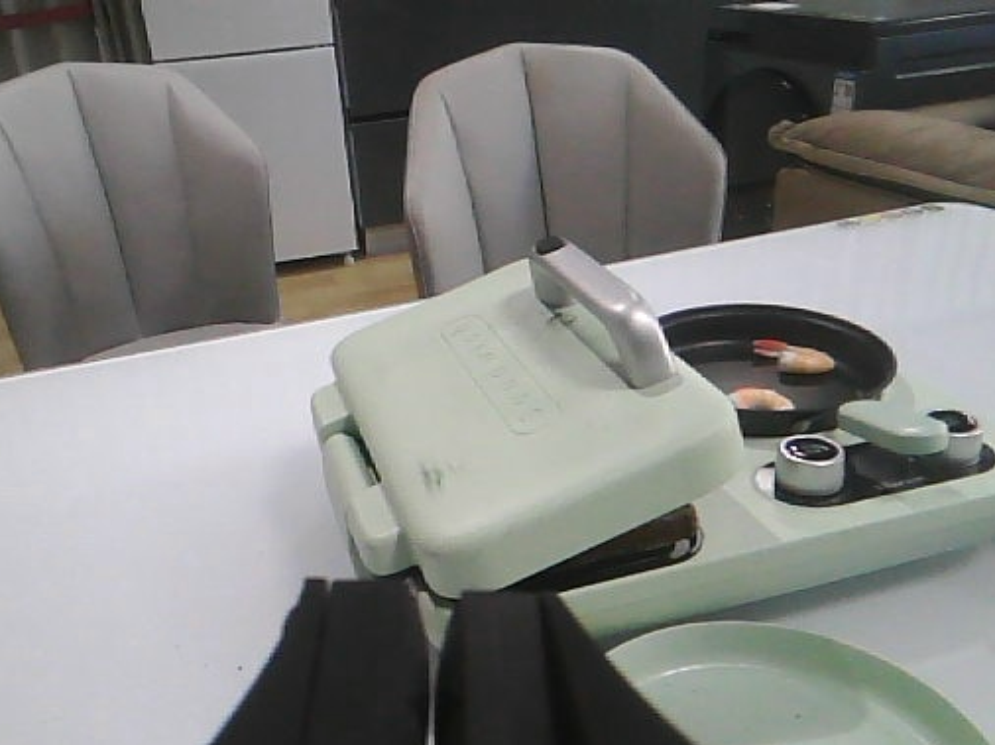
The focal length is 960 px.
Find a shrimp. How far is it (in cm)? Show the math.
Pixel: (791, 358)
Edges: (754, 349), (832, 368)
Apparent size = sqrt((832 - 754)^2 + (368 - 349)^2) = 80 px
Actual size ≈ 5.2 cm
Depth = focal length * actual size / apparent size = 960 * 5.2 / 80 = 62.4 cm
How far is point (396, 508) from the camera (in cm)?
46.7
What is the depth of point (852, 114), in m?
1.836
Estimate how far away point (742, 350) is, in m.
0.674
